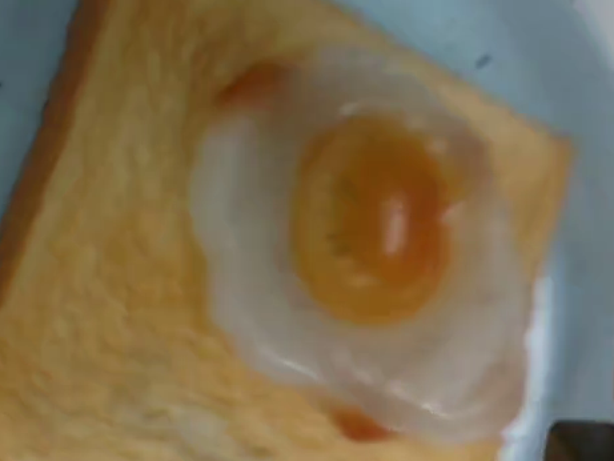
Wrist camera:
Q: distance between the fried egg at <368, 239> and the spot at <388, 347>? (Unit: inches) 0.8 in
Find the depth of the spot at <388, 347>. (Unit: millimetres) 231 mm
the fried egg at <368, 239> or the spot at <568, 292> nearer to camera the fried egg at <368, 239>
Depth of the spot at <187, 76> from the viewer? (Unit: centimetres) 22.1 cm
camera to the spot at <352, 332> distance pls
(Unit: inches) 8.9 in
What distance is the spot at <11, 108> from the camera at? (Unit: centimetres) 21.9 cm
